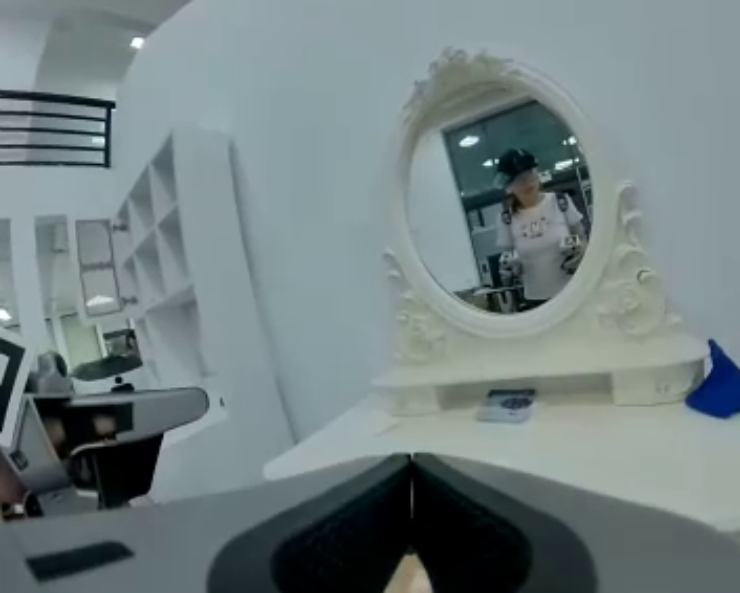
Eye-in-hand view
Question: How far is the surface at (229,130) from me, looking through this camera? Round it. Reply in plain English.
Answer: Looking through the camera, the surface at (229,130) is about 1.3 m away.

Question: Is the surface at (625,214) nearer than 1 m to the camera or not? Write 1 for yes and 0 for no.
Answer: 1

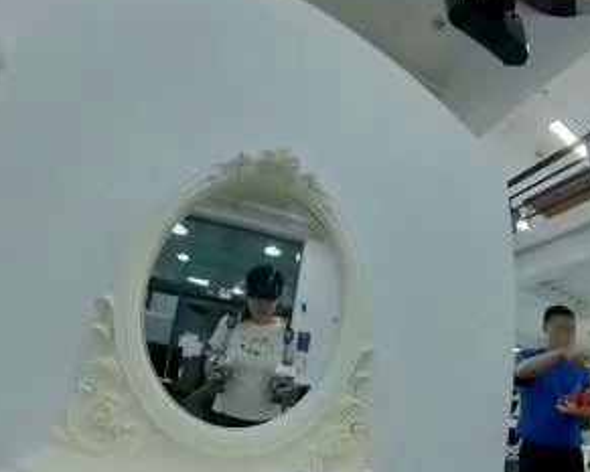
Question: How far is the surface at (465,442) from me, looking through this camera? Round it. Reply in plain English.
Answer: Looking through the camera, the surface at (465,442) is about 0.7 m away.

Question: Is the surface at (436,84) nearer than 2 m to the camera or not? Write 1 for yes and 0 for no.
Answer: 0

